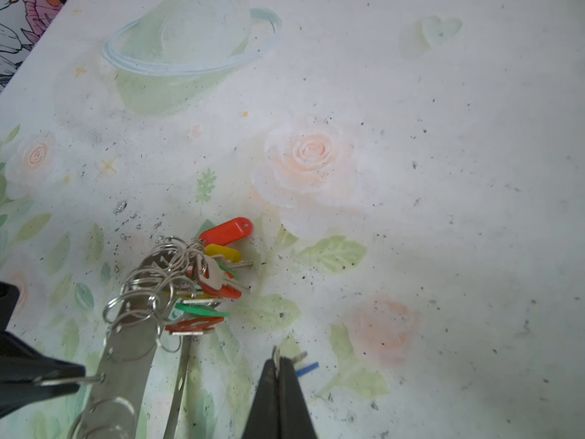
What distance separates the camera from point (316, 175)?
228 millimetres

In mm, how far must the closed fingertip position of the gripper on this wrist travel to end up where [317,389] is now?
108

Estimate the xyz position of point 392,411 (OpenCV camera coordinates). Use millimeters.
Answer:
(67, 121, 164)

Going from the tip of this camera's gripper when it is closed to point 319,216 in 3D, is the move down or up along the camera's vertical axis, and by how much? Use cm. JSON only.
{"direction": "up", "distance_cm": 5.7}

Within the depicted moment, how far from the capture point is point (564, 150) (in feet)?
0.636

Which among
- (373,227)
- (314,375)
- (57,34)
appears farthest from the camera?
(57,34)

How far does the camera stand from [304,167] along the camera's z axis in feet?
0.764

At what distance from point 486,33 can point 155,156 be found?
13.38 inches

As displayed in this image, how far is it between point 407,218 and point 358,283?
6.1 centimetres

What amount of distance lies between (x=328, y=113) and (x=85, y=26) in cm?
43.7

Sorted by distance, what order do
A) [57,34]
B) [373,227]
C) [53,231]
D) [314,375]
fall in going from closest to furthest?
[314,375] < [373,227] < [53,231] < [57,34]

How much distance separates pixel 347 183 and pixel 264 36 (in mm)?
202

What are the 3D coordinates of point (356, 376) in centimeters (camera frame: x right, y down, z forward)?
(4.5, 10.6, 17.4)

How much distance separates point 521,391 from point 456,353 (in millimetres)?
38

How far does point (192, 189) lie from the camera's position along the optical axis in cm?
25.2

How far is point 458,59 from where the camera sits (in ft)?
0.766

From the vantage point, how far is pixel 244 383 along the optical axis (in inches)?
7.35

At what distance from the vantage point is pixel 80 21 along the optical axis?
1.293ft

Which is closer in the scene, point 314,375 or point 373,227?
point 314,375

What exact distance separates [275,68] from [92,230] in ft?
0.868

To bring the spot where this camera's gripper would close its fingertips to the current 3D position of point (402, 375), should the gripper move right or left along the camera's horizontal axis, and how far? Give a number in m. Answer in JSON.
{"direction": "right", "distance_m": 0.082}

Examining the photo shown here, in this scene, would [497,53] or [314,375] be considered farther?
[497,53]

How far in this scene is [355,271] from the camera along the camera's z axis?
19.6cm

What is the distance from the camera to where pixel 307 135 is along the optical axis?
242 millimetres

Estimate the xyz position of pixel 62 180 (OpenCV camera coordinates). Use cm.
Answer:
(-29.4, -4.7, 29.8)

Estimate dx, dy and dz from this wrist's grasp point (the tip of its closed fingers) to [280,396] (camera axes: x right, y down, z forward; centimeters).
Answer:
(0.3, -0.7, -2.2)
